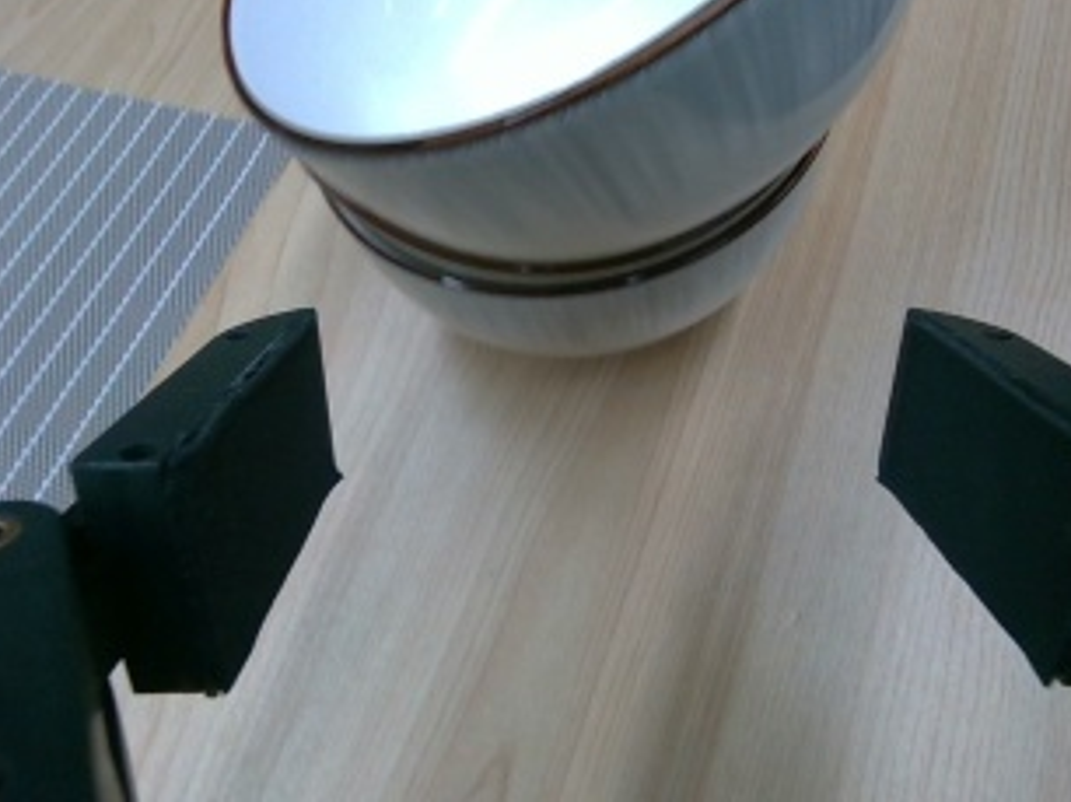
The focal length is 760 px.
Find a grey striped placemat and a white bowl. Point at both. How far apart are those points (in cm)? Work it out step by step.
Grey striped placemat: at (40, 201), depth ≈ 25.4 cm
White bowl: at (708, 85), depth ≈ 10.7 cm
Offset in the image plane ≈ 19.8 cm
Depth offset = 25.4 - 10.7 = 14.7 cm
Straight-line distance = sqrt(offset in the image plane^2 + depth offset^2) = sqrt(19.8^2 + 14.7^2) = 24.7 cm
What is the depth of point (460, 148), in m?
0.11
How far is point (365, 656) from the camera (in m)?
0.18
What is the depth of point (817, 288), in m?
0.20
